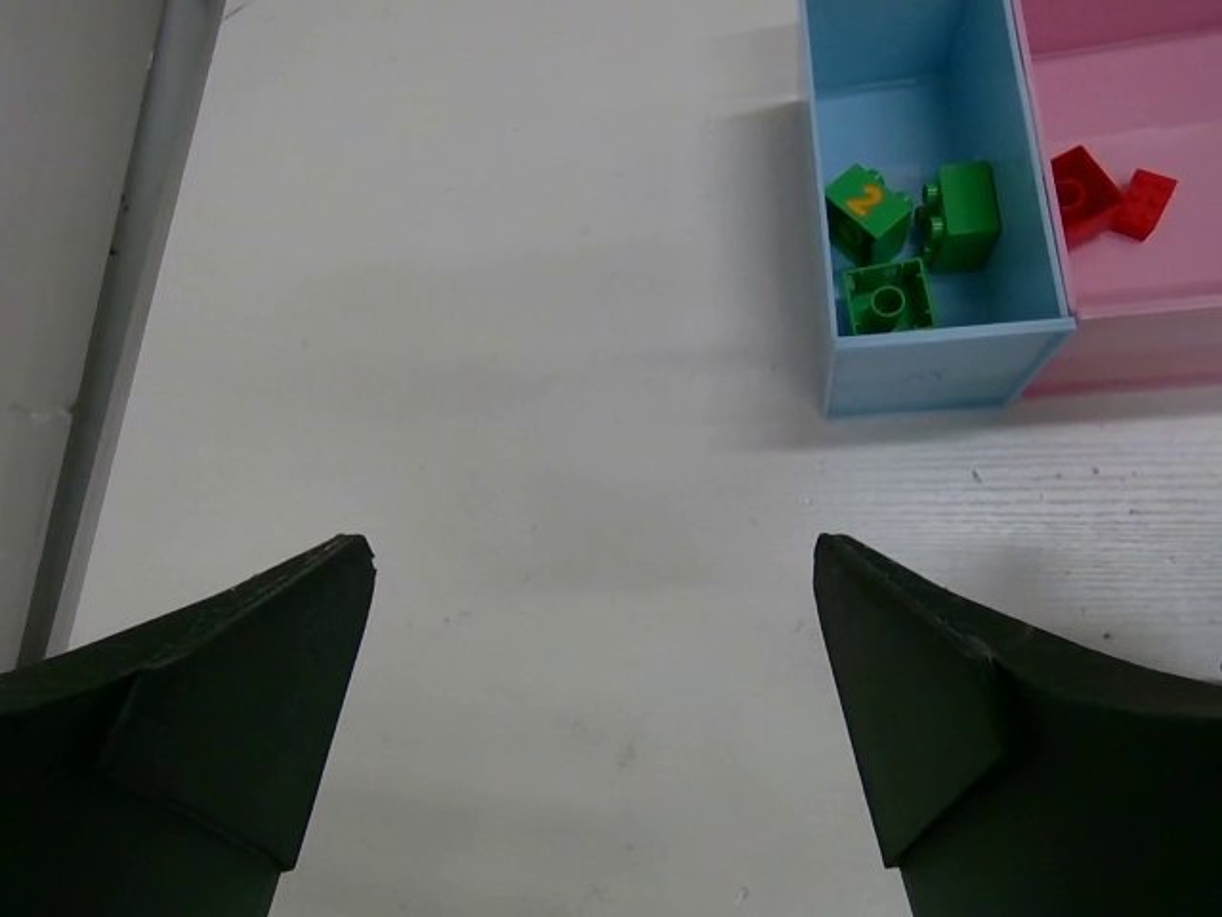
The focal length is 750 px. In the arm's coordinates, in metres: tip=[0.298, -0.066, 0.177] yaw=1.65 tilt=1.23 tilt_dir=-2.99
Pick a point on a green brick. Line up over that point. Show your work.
Green brick: at (867, 214)
Spot straight below the gripper: (684, 638)
Gap right in the picture ≈ 0.085 m
Gap up in the picture ≈ 0.160 m
Picture right, in the arm's axes = (cos(yaw), sin(yaw)) = (cos(1.65), sin(1.65)) = (-0.079, 0.997)
Picture up, in the arm's axes = (-sin(yaw), cos(yaw)) = (-0.997, -0.079)
Move = gap right · picture right + gap up · picture up = 0.085 · (-0.079, 0.997) + 0.160 · (-0.997, -0.079) = (-0.166, 0.072) m
Target = tip + move = (0.298, -0.066) + (-0.166, 0.072) = (0.132, 0.006) m
Distance to move = √((-0.166)² + 0.072²) = 0.181 m
Already lined up (within 0.02 m)? 0.181 ≥ 0.02, so no
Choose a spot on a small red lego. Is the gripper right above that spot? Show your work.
Small red lego: at (1148, 195)
Spot straight below the gripper: (684, 638)
Gap right in the picture ≈ 0.198 m
Gap up in the picture ≈ 0.168 m
Picture right, in the arm's axes = (cos(yaw), sin(yaw)) = (cos(1.65), sin(1.65)) = (-0.079, 0.997)
Picture up, in the arm's axes = (-sin(yaw), cos(yaw)) = (-0.997, -0.079)
Move = gap right · picture right + gap up · picture up = 0.198 · (-0.079, 0.997) + 0.168 · (-0.997, -0.079) = (-0.183, 0.184) m
Target = tip + move = (0.298, -0.066) + (-0.183, 0.184) = (0.115, 0.118) m
Distance to move = √((-0.183)² + 0.184²) = 0.260 m
Lined up (within 0.02 m)? 0.260 ≥ 0.02, so no
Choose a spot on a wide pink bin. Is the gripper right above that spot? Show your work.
Wide pink bin: at (1127, 71)
Spot straight below the gripper: (684, 638)
Gap right in the picture ≈ 0.206 m
Gap up in the picture ≈ 0.236 m
Picture right, in the arm's axes = (cos(yaw), sin(yaw)) = (cos(1.65), sin(1.65)) = (-0.079, 0.997)
Picture up, in the arm's axes = (-sin(yaw), cos(yaw)) = (-0.997, -0.079)
Move = gap right · picture right + gap up · picture up = 0.206 · (-0.079, 0.997) + 0.236 · (-0.997, -0.079) = (-0.252, 0.187) m
Target = tip + move = (0.298, -0.066) + (-0.252, 0.187) = (0.046, 0.121) m
Distance to move = √((-0.252)² + 0.187²) = 0.314 m
Lined up (within 0.02 m)? 0.314 ≥ 0.02, so no
